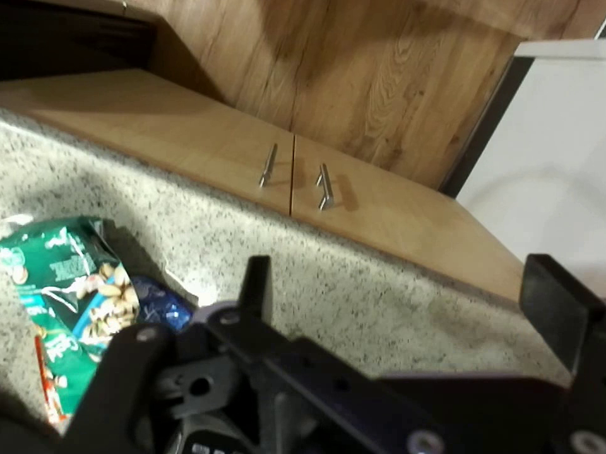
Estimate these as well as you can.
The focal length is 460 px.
How far is the spot at (38, 129) from where the picture was taken?
About 42.6 cm from the camera.
Which is further off, the green snack bag seen at (65, 302) or the spot at (483, 64)?
The more distant is the spot at (483, 64).
How far is it from the spot at (46, 209) over to the spot at (274, 31)?
Around 90.2 cm, point to point.
